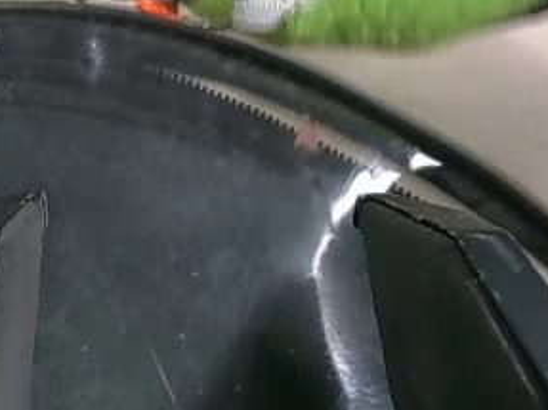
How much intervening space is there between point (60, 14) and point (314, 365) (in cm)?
8.3

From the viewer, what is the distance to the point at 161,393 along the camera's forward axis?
0.346ft

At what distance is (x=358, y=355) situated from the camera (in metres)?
0.121

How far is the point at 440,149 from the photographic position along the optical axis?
16.3 centimetres

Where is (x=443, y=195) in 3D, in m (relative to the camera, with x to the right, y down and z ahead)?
(0.033, -0.002, 0.158)

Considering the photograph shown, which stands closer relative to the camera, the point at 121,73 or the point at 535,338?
the point at 535,338

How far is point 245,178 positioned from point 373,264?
4.1 centimetres

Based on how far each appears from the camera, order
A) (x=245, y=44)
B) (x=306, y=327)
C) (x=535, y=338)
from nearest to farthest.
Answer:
(x=535, y=338) → (x=306, y=327) → (x=245, y=44)

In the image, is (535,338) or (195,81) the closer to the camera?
(535,338)

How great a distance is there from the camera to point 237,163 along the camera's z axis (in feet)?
0.478

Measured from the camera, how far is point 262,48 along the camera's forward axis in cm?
15.3

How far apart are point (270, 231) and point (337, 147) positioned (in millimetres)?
28

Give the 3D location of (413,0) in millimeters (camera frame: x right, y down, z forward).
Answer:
(25, -37, 139)

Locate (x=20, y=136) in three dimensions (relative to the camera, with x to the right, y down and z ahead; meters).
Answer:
(-0.046, -0.012, 0.131)

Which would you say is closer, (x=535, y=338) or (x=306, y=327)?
(x=535, y=338)

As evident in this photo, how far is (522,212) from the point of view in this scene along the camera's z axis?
0.516 ft

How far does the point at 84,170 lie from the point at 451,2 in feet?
0.237

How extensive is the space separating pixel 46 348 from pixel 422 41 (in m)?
0.088

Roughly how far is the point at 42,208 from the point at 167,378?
31 mm

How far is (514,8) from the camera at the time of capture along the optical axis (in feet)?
0.482

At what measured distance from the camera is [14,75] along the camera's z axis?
139 mm

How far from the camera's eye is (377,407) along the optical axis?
0.378ft

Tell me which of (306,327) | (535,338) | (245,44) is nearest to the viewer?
(535,338)
